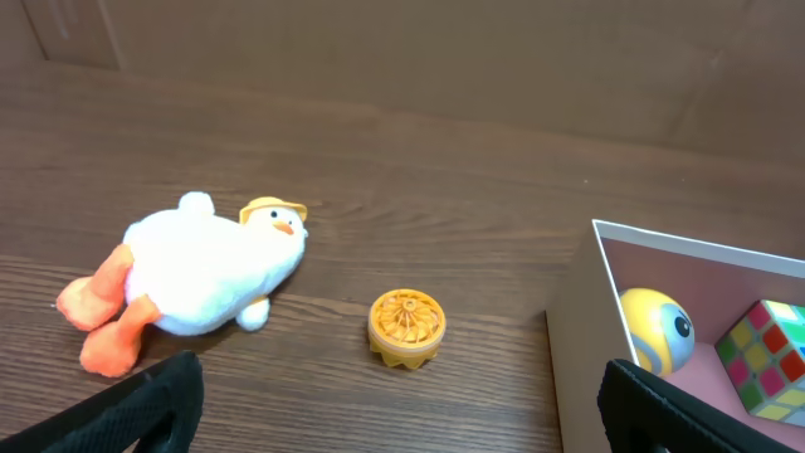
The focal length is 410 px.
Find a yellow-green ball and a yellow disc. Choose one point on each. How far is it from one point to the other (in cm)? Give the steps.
Yellow-green ball: pixel (658, 320), depth ≈ 25.4 cm
Yellow disc: pixel (406, 315), depth ≈ 27.5 cm
Difference in the image plane ≈ 15.7 cm
Depth difference = 27.5 − 25.4 = 2.1 cm
Distance = √(difference in the image plane² + depth difference²) = √(15.7² + 2.1²) = 15.8 cm
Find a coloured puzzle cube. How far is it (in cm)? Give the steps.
Position in the image: (761, 347)
Edge pixels: (760, 301), (760, 415)
Size in pixels = 415 − 301 = 114 px
Actual size ≈ 7.4 cm
Distance from the camera = focal length × actual size ÷ size in pixels = 410 × 7.4 ÷ 114 = 26.6 cm
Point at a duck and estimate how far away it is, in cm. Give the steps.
Position in the image: (196, 266)
Edge pixels: (166, 211), (207, 332)
Size in pixels = √((207 − 166)² + (332 − 211)²) = 128 px
Actual size ≈ 7.9 cm
Distance from the camera = focal length × actual size ÷ size in pixels = 410 × 7.9 ÷ 128 = 25.3 cm
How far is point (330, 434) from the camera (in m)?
0.231
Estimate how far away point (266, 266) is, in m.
0.272
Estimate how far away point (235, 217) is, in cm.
36.8
